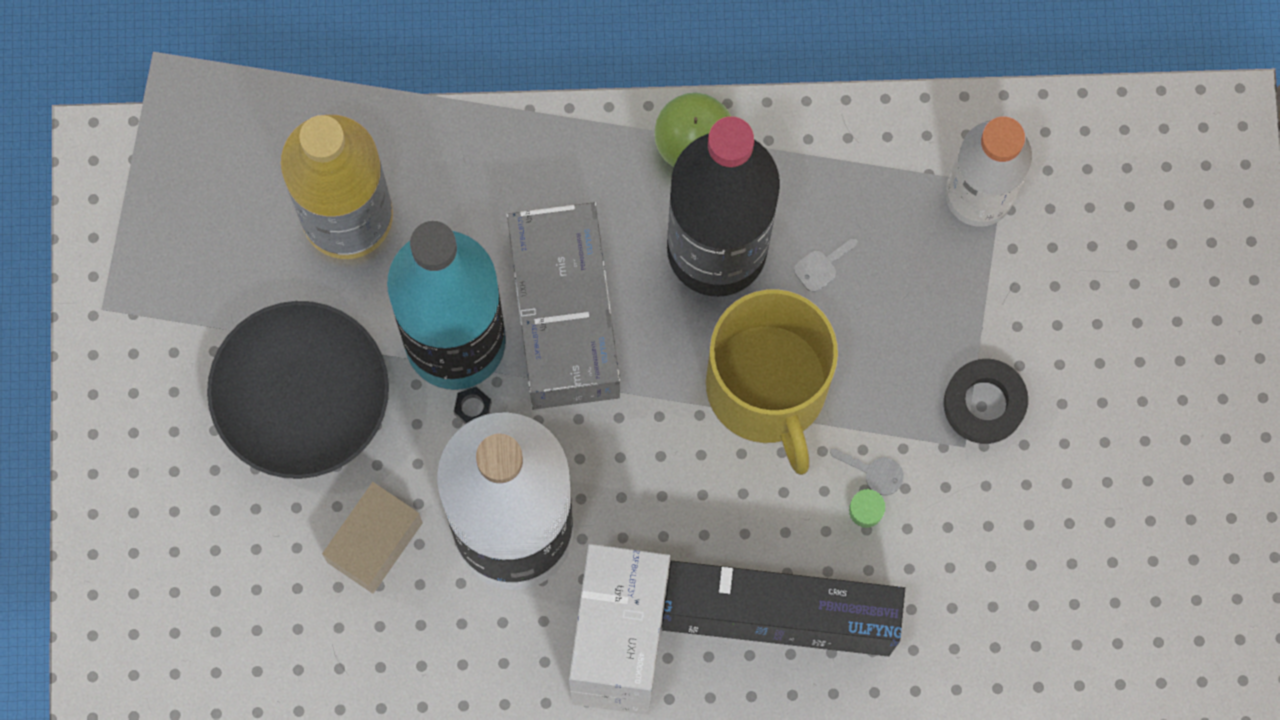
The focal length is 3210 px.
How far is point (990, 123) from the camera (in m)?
2.277
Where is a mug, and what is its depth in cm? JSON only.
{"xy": [772, 369], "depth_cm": 239.4}
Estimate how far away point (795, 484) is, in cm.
238.1
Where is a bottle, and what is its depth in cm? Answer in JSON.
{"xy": [447, 307], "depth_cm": 218.4}
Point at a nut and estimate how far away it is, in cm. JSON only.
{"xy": [466, 396], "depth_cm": 238.0}
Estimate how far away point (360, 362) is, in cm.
238.4
